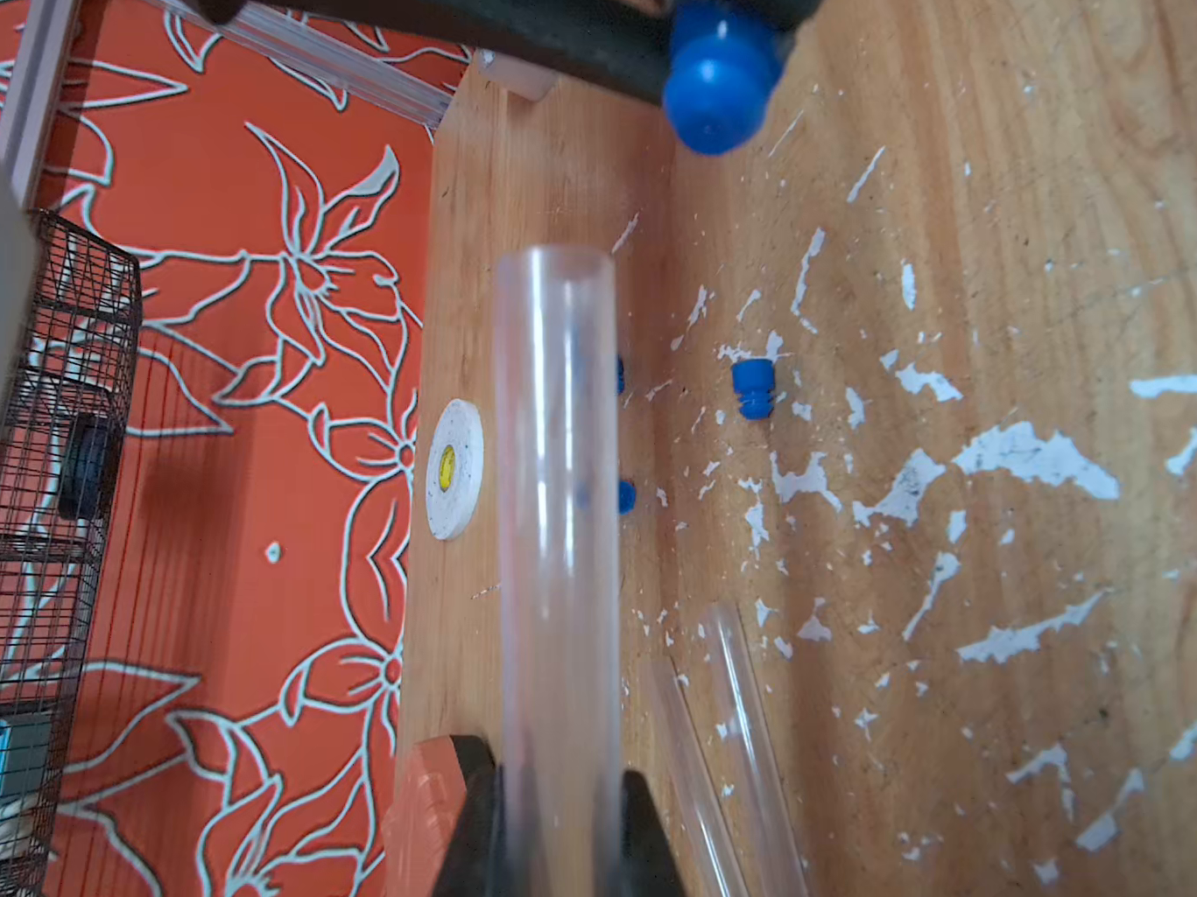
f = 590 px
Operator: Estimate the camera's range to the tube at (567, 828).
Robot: 0.071 meters
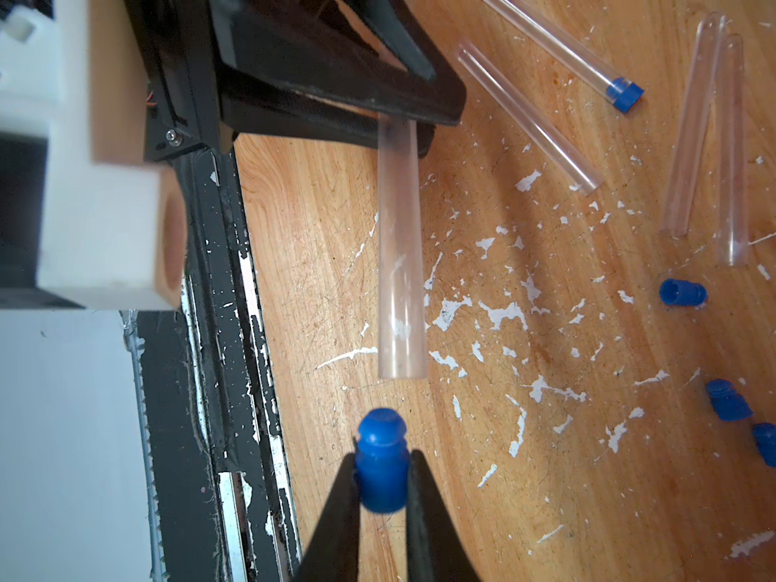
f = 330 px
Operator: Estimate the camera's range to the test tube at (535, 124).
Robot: 0.249 meters
